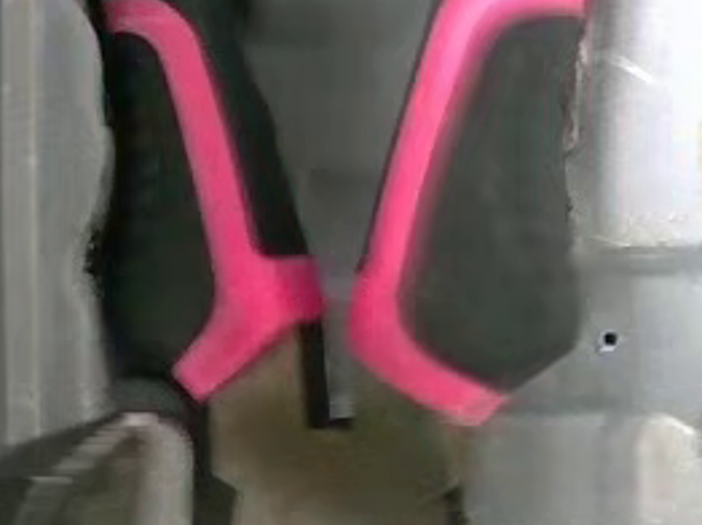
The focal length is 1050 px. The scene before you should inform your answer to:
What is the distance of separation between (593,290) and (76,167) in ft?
0.193

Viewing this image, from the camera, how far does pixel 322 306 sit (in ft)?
0.374

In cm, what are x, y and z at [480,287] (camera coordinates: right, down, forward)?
(1.3, 0.3, 10.7)

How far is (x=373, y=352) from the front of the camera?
109 mm

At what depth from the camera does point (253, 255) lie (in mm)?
109

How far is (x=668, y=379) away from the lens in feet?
0.401

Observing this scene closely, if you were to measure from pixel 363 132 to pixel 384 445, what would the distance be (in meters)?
0.035

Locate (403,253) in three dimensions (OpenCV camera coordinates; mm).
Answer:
(5, -1, 106)

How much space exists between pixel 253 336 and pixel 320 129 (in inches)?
1.01

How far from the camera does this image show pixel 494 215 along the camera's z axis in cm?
10.7

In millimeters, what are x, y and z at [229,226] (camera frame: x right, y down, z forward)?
(-13, -3, 109)

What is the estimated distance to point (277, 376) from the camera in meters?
0.110

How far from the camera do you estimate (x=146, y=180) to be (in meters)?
0.110

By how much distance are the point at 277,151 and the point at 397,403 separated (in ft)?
0.097

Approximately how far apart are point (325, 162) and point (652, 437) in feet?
0.159

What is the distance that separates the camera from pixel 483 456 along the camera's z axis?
0.392 feet

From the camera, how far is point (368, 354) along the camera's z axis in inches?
4.30
